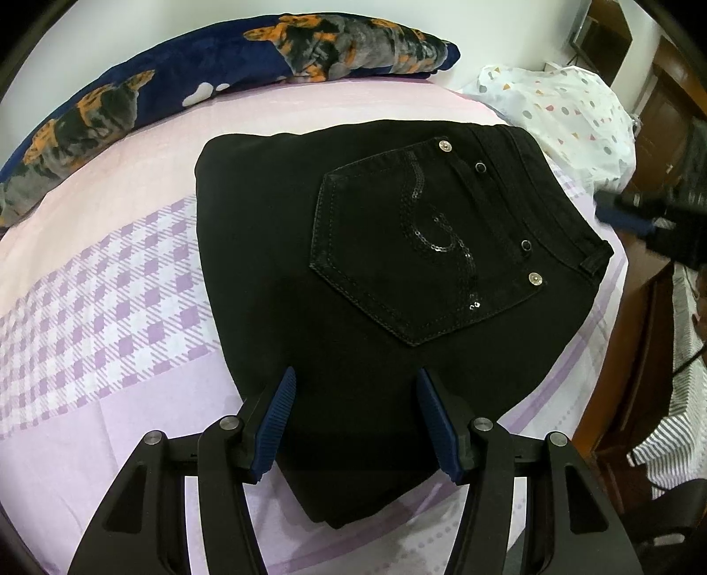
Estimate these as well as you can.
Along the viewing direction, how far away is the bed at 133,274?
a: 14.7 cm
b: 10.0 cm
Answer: a
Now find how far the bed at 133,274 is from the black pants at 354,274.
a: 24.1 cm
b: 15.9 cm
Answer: b
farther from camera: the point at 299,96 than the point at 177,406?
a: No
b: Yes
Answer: b
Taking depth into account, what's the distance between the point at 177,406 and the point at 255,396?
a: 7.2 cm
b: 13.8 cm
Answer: a
